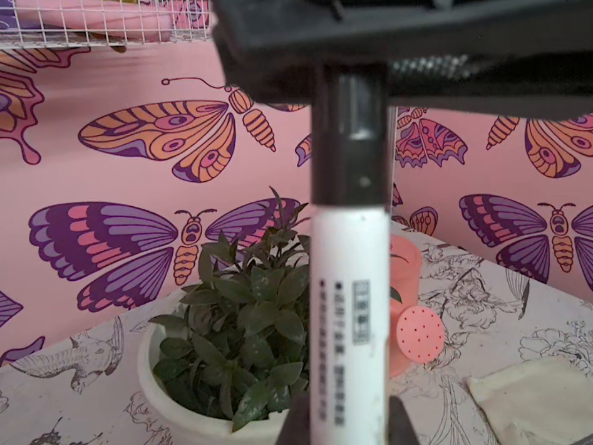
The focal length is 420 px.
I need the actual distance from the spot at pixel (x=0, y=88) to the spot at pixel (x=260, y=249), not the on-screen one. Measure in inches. 13.1 inches
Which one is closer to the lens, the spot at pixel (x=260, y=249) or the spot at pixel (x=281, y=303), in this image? the spot at pixel (x=281, y=303)
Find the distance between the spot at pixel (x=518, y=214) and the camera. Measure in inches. 25.2 inches
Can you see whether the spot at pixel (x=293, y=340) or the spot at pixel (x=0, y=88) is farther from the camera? the spot at pixel (x=0, y=88)
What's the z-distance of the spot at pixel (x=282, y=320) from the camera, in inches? 9.8 inches
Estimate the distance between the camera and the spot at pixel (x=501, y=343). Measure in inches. 19.3 inches
